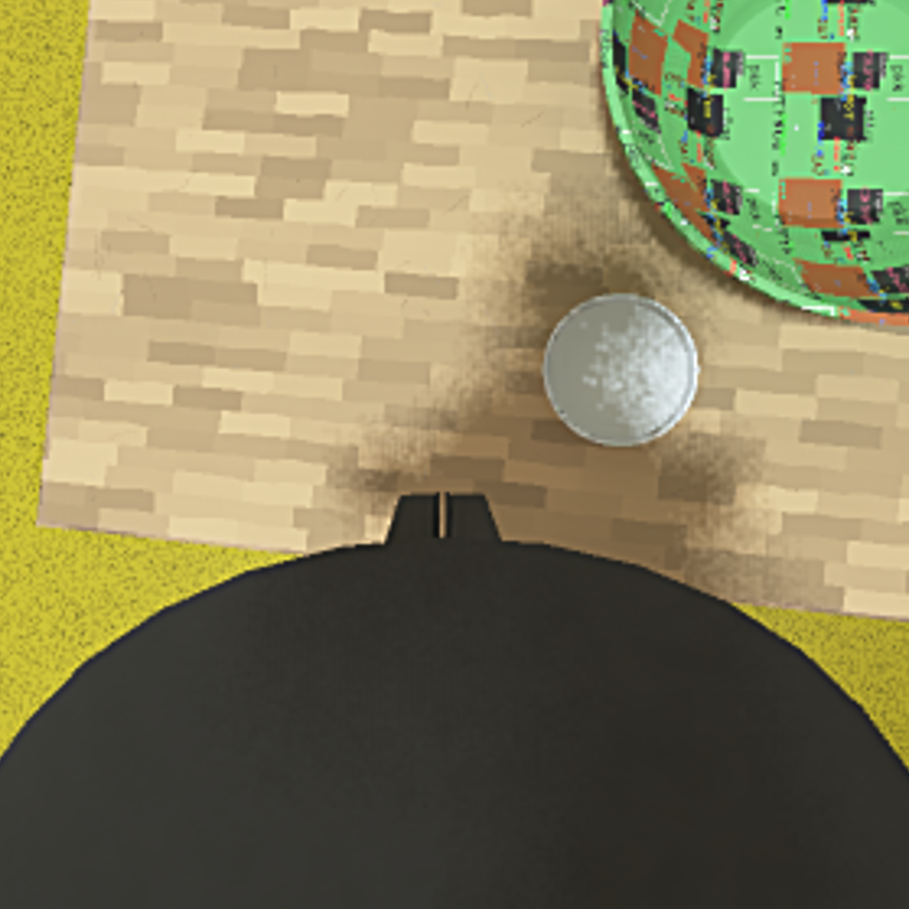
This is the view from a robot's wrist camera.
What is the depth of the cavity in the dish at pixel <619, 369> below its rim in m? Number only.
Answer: 0.008
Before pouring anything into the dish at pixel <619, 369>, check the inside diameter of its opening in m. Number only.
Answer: 0.053
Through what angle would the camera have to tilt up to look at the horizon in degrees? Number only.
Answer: 84
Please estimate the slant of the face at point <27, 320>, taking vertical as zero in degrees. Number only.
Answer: 90
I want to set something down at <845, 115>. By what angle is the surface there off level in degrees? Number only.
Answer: 0
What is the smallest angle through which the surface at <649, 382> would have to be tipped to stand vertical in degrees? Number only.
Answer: 90
